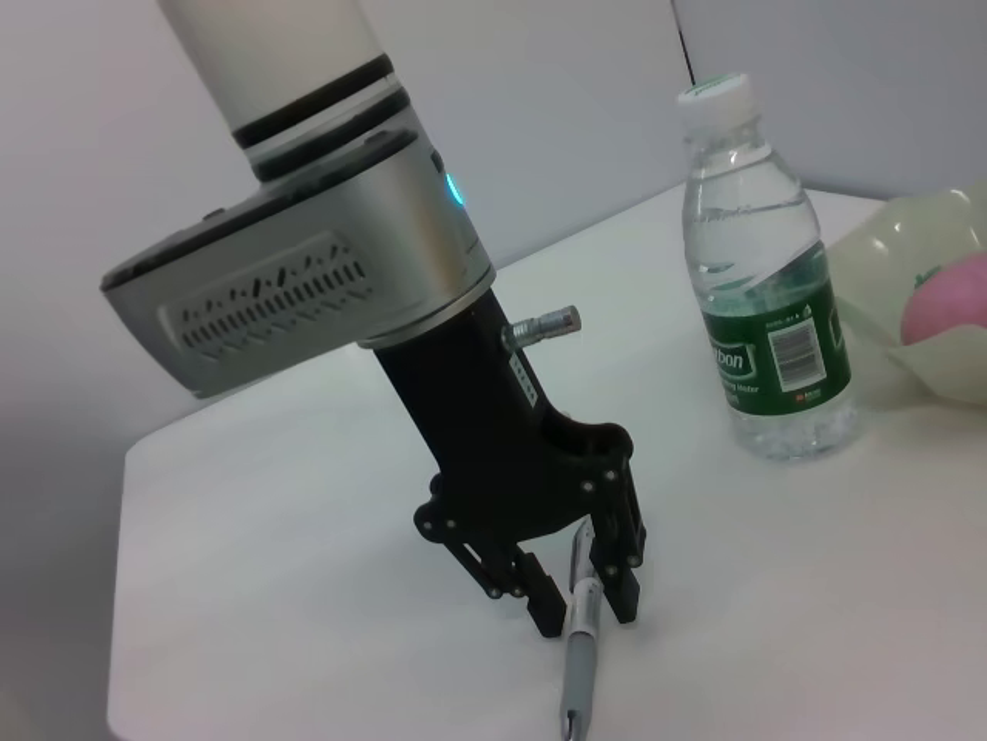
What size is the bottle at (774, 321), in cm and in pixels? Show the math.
Actual size ≈ 17.9 cm
Endpoints: (706, 83), (813, 456)
Apparent size = √((813 - 706)² + (456 - 83)²) = 388 px
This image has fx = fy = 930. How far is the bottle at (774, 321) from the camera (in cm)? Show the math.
Depth = focal length × actual size / apparent size = 930 × 17.9 / 388 = 42.9 cm
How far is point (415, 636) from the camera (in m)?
0.434
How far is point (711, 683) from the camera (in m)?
0.347
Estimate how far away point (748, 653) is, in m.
0.354
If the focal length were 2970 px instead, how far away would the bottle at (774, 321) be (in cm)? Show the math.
Depth = focal length × actual size / apparent size = 2970 × 17.9 / 388 = 137.0 cm
